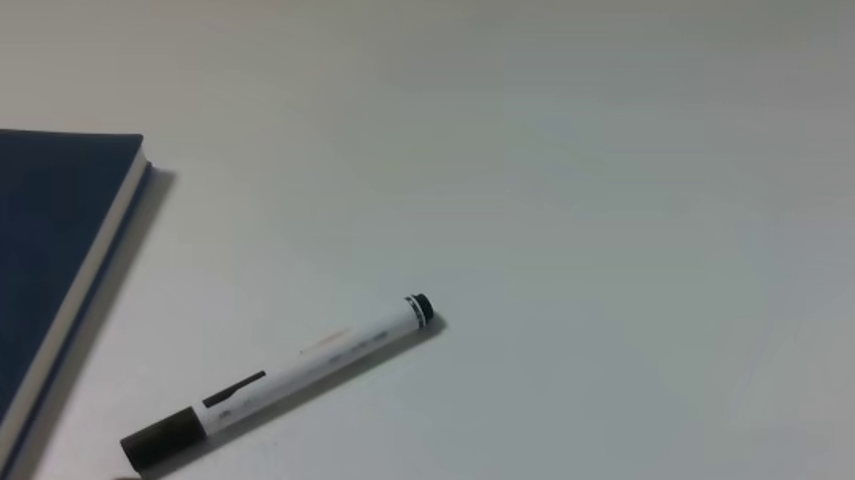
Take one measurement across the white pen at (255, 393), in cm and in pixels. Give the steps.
Real size ≈ 14.2 cm
Opposite edges: (129, 457), (430, 305)
Size in the image = √((430 − 129)² + (457 − 305)²) = 337 px
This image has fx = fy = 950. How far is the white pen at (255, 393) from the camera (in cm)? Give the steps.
Depth = focal length × real size ÷ size in the image = 950 × 14.2 ÷ 337 = 40.0 cm
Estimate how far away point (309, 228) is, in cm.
48.5
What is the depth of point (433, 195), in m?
0.502
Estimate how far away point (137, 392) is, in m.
0.420
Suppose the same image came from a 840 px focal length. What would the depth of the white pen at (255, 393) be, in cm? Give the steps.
Depth = focal length × real size ÷ size in the image = 840 × 14.2 ÷ 337 = 35.4 cm
